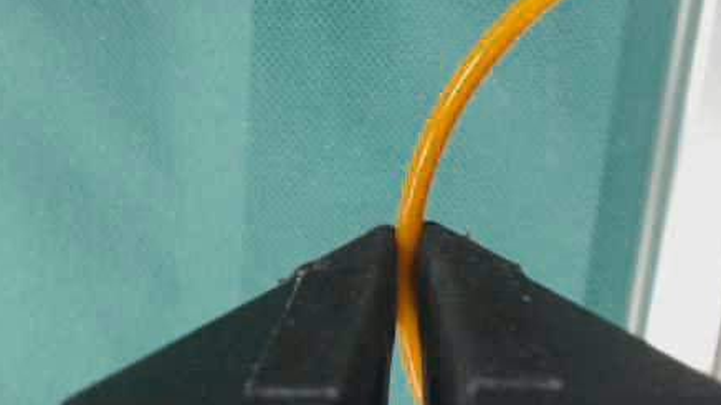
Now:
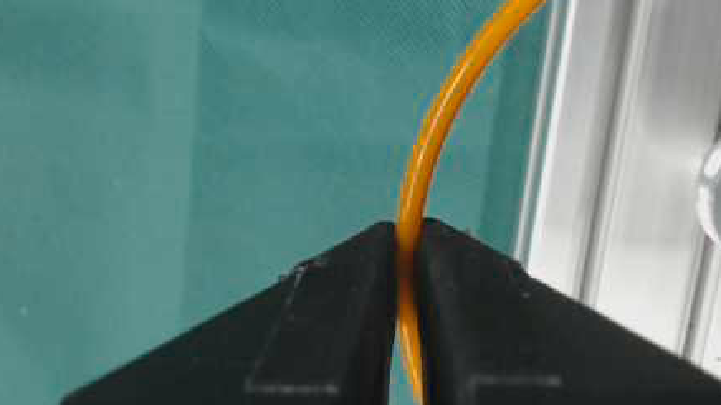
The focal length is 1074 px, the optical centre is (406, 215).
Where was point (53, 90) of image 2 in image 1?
out of view
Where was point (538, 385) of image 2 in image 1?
on the gripper
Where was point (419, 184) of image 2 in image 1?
moved
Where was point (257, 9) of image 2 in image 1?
out of view
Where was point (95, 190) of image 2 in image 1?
out of view
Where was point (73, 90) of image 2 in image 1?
out of view
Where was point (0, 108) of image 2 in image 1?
out of view
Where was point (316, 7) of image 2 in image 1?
out of view
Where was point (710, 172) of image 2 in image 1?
out of view
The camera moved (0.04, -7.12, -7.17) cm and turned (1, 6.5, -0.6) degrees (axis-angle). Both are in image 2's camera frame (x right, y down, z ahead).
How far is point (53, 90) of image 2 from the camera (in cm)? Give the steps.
Same point in image 1: out of view, so can't triangulate
Depth ≈ 28.5 cm
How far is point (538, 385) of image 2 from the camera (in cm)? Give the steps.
Same point in image 1: it moves with the camera, so can't triangulate
Depth ≈ 8.5 cm
